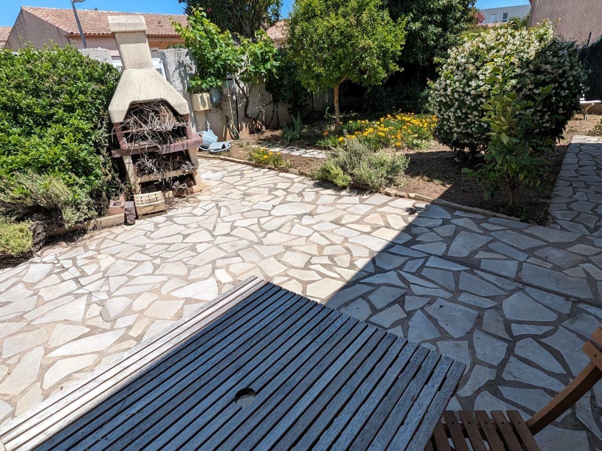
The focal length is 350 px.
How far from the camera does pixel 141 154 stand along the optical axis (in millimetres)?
5612

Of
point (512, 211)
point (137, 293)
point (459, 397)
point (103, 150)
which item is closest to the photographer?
point (459, 397)

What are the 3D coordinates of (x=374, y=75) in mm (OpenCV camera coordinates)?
(1640, -3320, 7653)

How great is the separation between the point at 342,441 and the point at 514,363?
183 cm

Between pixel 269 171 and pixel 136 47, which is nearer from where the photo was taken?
pixel 136 47

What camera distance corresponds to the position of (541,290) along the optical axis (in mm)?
3118

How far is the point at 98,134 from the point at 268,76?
225 inches

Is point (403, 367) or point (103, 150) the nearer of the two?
point (403, 367)

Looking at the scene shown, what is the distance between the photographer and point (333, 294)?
3280mm

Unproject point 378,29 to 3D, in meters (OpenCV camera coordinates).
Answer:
(1.66, -4.19, 7.38)

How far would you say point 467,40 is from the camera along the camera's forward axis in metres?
5.48

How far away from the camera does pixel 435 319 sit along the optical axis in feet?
9.41

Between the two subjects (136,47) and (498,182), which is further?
(136,47)

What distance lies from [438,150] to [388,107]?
195 inches

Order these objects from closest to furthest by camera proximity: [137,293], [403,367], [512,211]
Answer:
[403,367], [137,293], [512,211]

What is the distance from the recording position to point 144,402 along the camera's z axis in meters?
1.40

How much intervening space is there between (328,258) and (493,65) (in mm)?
3709

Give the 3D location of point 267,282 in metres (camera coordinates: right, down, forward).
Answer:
(-0.21, 0.36, 2.20)

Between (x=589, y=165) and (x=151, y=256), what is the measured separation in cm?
731

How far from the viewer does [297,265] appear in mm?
3814

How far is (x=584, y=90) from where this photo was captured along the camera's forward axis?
5.01 meters

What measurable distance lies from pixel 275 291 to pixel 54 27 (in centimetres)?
2441

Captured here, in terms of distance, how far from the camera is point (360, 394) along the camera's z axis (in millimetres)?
1369
